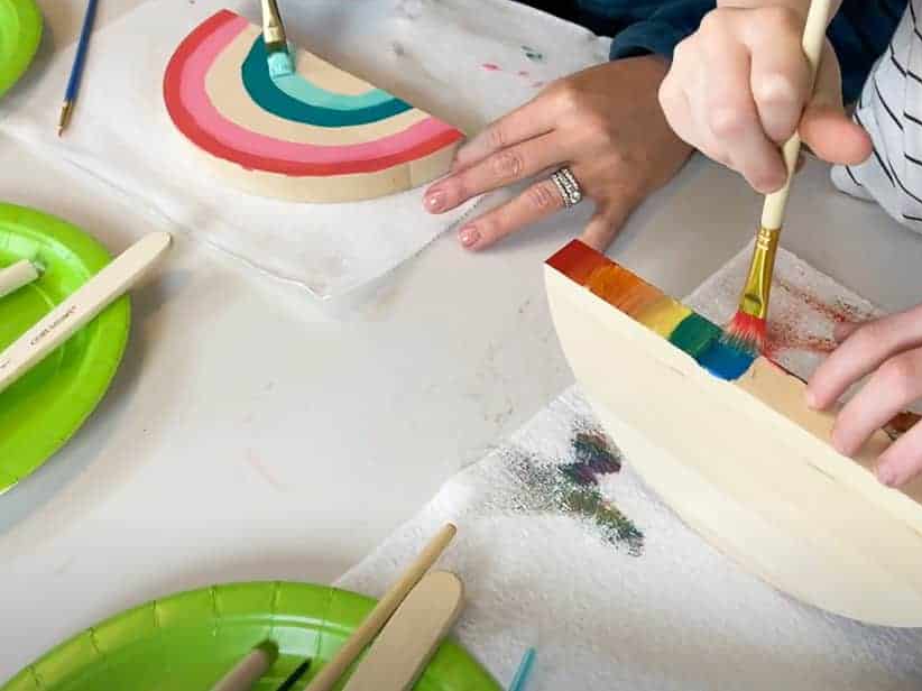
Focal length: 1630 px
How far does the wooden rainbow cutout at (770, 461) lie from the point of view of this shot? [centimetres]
60.2
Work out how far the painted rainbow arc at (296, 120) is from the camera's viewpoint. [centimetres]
78.5
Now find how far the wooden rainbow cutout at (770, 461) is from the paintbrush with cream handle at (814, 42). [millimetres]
155
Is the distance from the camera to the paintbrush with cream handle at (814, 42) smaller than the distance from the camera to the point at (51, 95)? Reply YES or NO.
YES.
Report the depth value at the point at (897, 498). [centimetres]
56.5
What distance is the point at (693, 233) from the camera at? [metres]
0.771
